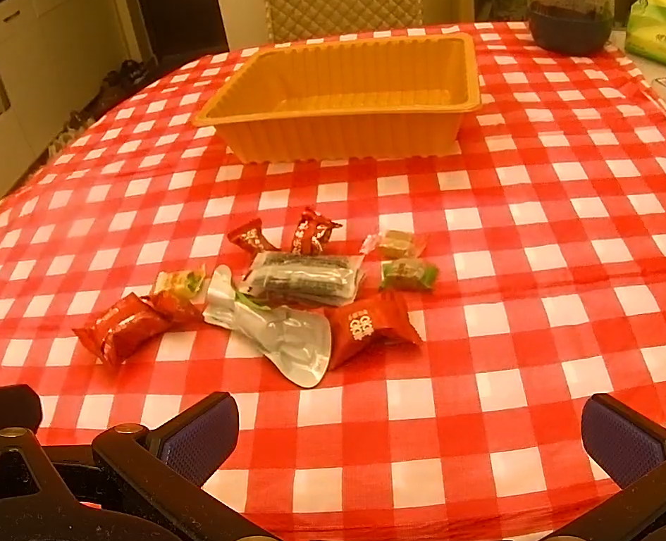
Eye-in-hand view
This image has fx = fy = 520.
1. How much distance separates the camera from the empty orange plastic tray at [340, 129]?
18.9 inches
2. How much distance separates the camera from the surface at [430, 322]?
13.8 inches
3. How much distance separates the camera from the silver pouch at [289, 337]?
13.5 inches
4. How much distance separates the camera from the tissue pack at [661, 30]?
23.4 inches
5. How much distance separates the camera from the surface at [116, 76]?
113.6 inches
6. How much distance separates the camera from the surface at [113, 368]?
14.6 inches
